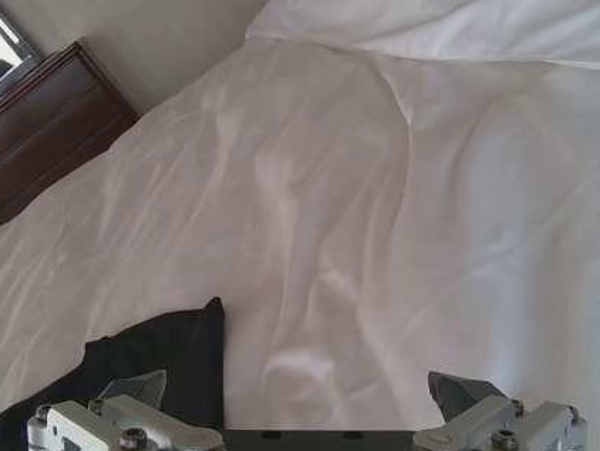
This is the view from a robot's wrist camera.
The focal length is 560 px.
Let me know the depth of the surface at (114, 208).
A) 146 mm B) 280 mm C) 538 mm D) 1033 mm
D
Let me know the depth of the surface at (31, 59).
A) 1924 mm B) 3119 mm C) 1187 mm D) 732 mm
B
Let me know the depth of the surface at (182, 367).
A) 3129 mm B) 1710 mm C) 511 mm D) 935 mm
C
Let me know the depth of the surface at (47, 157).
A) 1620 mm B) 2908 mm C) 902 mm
B
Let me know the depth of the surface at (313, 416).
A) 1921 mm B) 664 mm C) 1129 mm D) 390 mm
D
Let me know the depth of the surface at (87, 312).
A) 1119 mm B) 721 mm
B
